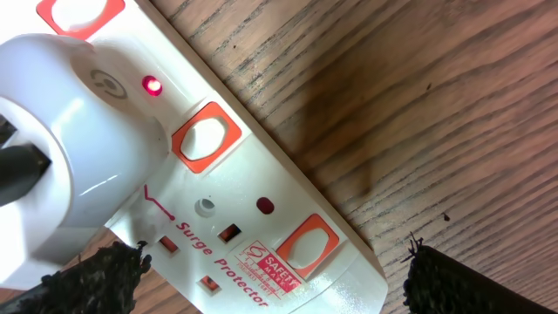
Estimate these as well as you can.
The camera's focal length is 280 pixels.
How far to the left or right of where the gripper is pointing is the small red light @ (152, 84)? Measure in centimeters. left: 4.0 centimeters
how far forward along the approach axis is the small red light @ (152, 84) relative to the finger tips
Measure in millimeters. 20 millimeters
